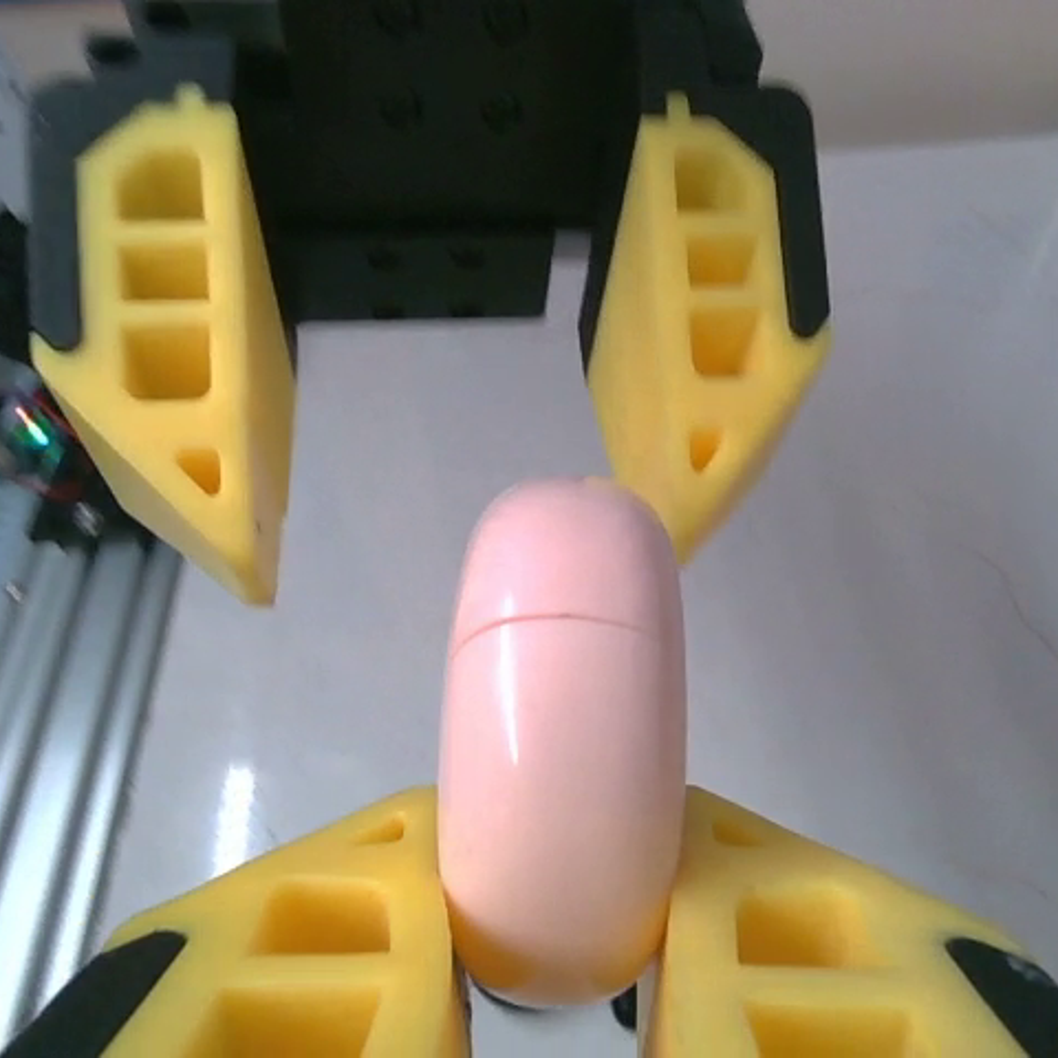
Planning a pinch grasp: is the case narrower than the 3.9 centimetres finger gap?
yes
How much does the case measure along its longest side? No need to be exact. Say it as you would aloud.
four centimetres
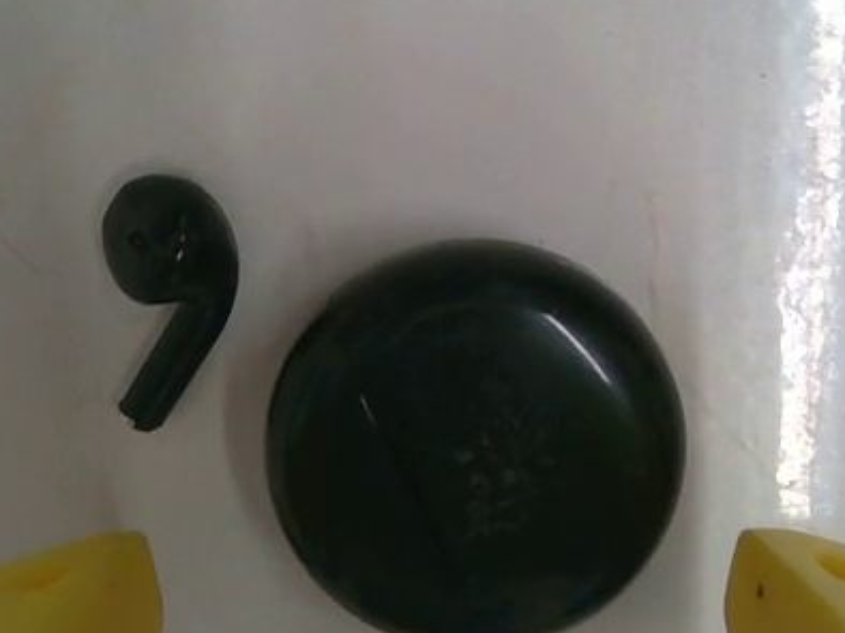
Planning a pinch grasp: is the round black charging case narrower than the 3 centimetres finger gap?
no
